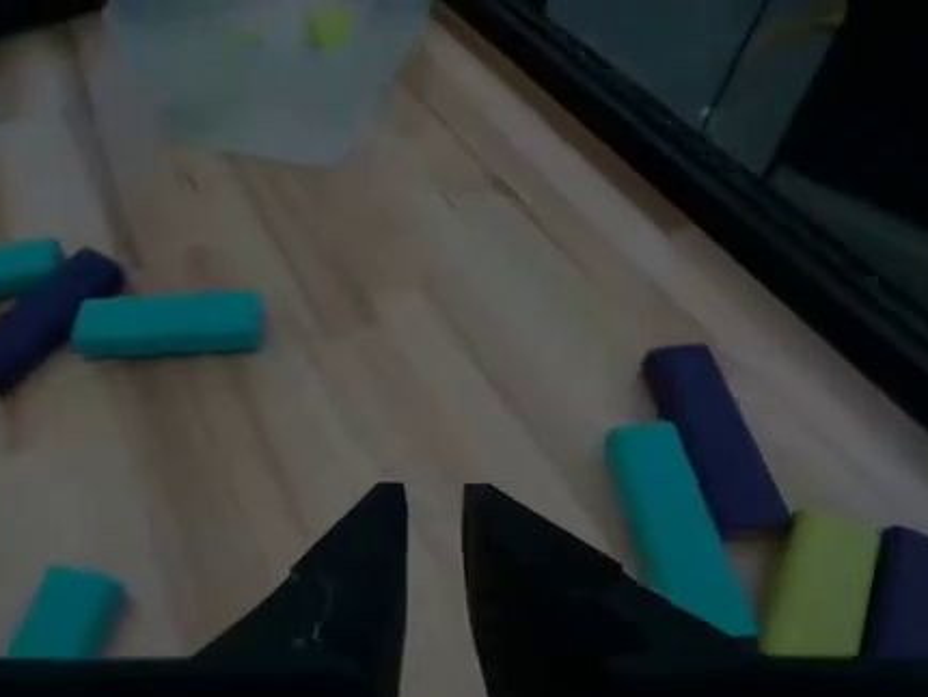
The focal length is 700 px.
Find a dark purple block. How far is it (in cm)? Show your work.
Position in the image: (22, 337)
Endpoints: (21, 295), (64, 344)
Size in the image = sqrt((64 - 21)**2 + (344 - 295)**2) = 65 px
Real size ~ 2.7 cm
Depth = focal length * real size / size in the image = 700 * 2.7 / 65 = 29.1 cm
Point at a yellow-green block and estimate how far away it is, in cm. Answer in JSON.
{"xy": [819, 603], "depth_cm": 20.8}
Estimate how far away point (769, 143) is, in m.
1.601
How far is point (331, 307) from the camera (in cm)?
30.4
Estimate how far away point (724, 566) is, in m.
0.215
